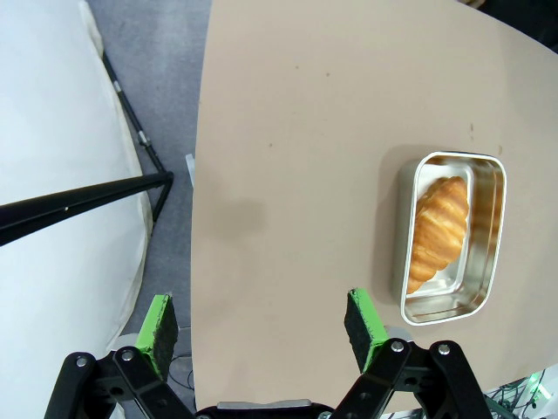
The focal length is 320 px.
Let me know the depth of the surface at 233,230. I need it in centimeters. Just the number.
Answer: 33.3
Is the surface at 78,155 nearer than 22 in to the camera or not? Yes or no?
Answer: no
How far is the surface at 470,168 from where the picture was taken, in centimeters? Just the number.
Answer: 33.0
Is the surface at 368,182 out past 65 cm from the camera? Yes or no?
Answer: no
